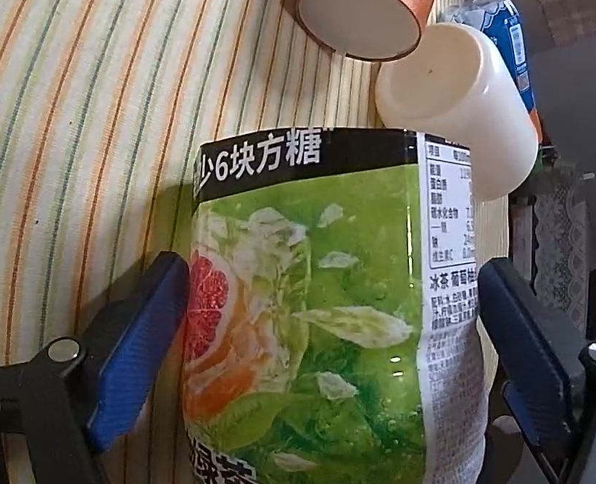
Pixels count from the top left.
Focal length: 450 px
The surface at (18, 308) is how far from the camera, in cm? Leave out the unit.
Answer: 9.2
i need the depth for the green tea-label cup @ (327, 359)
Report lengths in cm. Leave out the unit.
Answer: 8.6
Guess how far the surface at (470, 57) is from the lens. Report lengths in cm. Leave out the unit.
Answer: 18.4
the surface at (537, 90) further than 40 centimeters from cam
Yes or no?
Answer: Yes
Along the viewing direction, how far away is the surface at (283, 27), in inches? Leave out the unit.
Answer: 6.4
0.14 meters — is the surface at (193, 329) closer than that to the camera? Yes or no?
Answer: Yes
